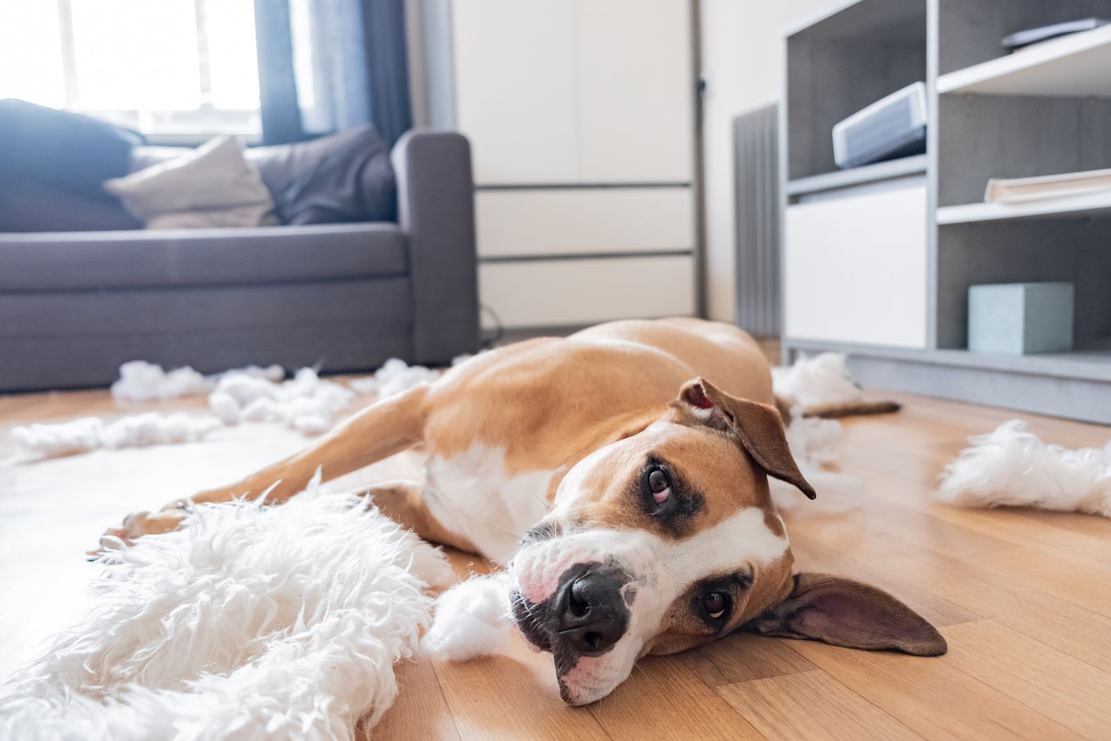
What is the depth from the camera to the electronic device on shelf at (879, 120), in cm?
283.4
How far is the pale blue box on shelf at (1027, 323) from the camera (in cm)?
242.8
